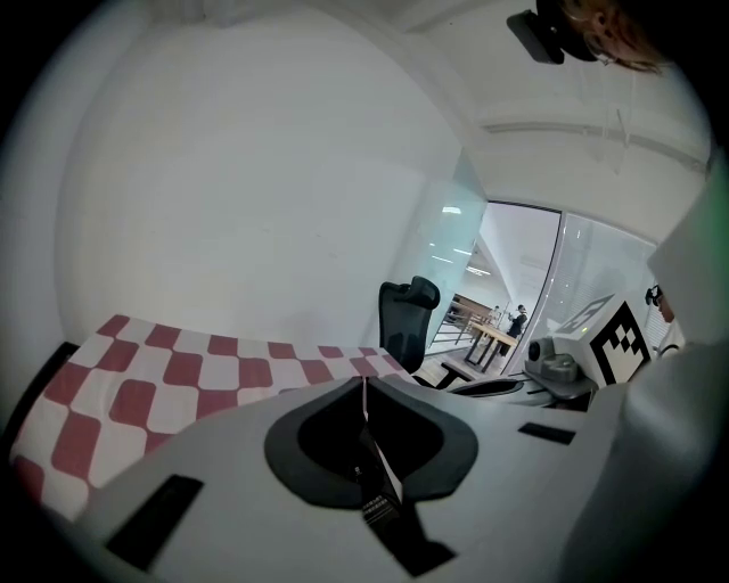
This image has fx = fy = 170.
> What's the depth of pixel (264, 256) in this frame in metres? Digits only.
0.785
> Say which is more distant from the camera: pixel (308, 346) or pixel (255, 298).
pixel (255, 298)
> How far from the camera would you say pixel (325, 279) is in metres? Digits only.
1.028
